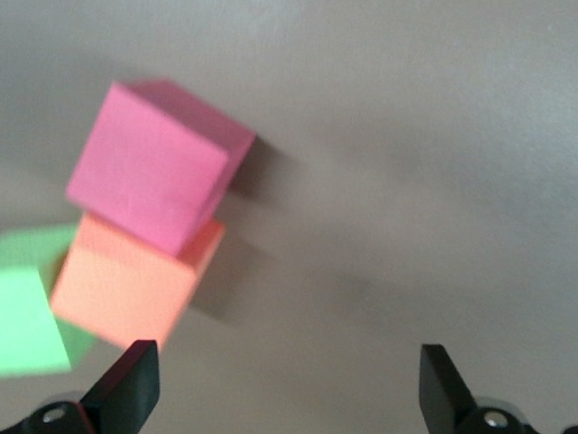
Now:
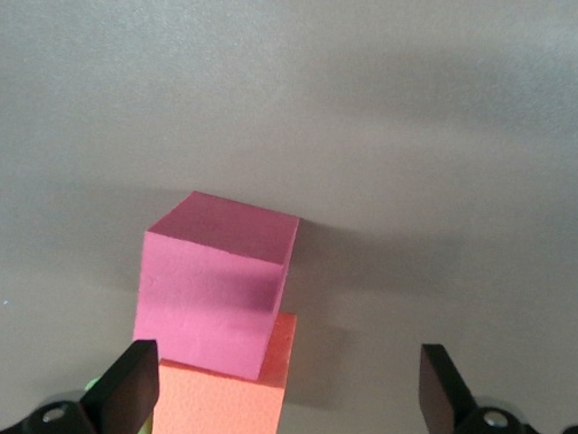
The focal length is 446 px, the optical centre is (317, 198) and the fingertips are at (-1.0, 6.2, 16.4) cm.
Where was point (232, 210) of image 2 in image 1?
[196, 103]
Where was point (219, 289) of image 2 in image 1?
[165, 159]
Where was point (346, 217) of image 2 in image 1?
[298, 146]
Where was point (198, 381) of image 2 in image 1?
[120, 243]
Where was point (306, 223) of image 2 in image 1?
[260, 140]
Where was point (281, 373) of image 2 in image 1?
[197, 262]
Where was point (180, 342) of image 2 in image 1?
[114, 201]
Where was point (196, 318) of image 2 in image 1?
[135, 181]
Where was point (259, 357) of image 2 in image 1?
[183, 235]
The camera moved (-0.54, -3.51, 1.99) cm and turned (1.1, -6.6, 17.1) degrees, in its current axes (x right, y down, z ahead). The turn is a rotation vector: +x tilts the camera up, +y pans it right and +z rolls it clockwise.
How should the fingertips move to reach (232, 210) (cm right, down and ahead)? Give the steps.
Match in image 1: (196, 103)
Lens distortion: small
With the camera's turn undone = (196, 103) rotated by (-1.1, 6.6, -17.1) degrees = (229, 145)
Disparity in y = 145 - 210 = -65 px
Pixels from centre = 145 - 198 = -53 px
Depth = (focal length * move down - pixels from centre * move ahead) / disparity = (446 * (-3.51) - (-53) * 1.99) / (-65) = (-1565.46 - (-105.47)) / (-65) = -1459.99 / (-65) = 22.5 cm
Right of the camera = (x - centre x) * depth / focal length = (232 - 317) * 22.5 / 446 = -4.3 cm
Down from the camera = (y - centre y) * depth / focal length = (210 - 198) * 22.5 / 446 = 0.6 cm
From the fingertips = (right, down, depth) - fingertips = (-4.3, 0.6, 22.5) - (-1.0, 6.2, 16.4) = (-3.3, -5.6, 6.1) cm
Between the fingers? no
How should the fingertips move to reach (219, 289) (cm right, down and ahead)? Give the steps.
Match in image 1: (165, 159)
Lens distortion: small
With the camera's turn undone = (165, 159) rotated by (-1.1, 6.6, -17.1) degrees = (216, 206)
Disparity in y = 206 - 289 = -83 px
Pixels from centre = 206 - 198 = 8 px
Depth = (focal length * move down - pixels from centre * move ahead) / disparity = (446 * (-3.51) - 8 * 1.99) / (-83) = (-1565.46 - 15.92) / (-83) = -1581.38 / (-83) = 19.1 cm
Right of the camera = (x - centre x) * depth / focal length = (219 - 317) * 19.1 / 446 = -4.2 cm
Down from the camera = (y - centre y) * depth / focal length = (289 - 198) * 19.1 / 446 = 3.9 cm
From the fingertips = (right, down, depth) - fingertips = (-4.2, 3.9, 19.1) - (-1.0, 6.2, 16.4) = (-3.2, -2.3, 2.7) cm
Between the fingers? no
